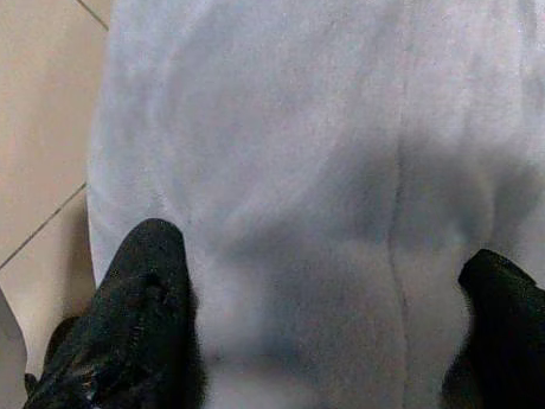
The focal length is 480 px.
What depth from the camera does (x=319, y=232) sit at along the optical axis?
0.07m

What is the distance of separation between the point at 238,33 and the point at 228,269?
0.04m

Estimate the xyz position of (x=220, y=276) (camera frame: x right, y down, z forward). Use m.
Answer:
(-0.008, 0.012, 0.079)

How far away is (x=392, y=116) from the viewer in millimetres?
75

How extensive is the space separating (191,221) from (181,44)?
33mm

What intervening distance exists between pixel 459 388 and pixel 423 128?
4.1 cm

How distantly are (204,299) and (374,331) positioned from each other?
2.8cm

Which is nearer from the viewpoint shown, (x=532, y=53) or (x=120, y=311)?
(x=120, y=311)

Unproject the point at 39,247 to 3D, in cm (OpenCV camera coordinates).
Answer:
(-27.5, 5.1, 57.2)

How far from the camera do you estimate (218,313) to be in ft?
0.26

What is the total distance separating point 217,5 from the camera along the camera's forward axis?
0.09 meters

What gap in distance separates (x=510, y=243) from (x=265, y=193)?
0.175ft

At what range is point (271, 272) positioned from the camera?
0.246ft

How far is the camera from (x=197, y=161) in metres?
0.09

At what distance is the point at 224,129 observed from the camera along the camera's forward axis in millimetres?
83

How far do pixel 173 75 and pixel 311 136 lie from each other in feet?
0.11

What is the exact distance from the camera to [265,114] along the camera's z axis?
0.08 meters

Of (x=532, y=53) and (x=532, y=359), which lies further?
(x=532, y=53)

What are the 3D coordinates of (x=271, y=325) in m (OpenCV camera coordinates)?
(0.000, 0.019, 0.074)

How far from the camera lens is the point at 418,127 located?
7.6cm
